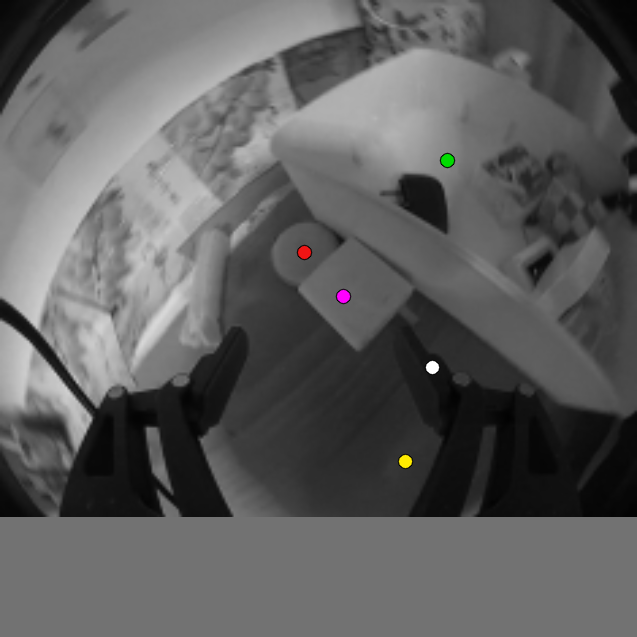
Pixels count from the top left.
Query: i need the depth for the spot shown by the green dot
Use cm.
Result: Approx. 21.3cm
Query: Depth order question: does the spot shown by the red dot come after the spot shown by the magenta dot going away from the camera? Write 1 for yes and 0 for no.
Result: 1
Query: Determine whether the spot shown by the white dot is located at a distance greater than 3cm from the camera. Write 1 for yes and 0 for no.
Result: 1
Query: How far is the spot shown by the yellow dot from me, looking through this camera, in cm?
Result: Approx. 12.4cm
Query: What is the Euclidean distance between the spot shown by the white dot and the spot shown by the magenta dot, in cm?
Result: Approx. 8.3cm
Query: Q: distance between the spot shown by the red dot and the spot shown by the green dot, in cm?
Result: Approx. 17.8cm
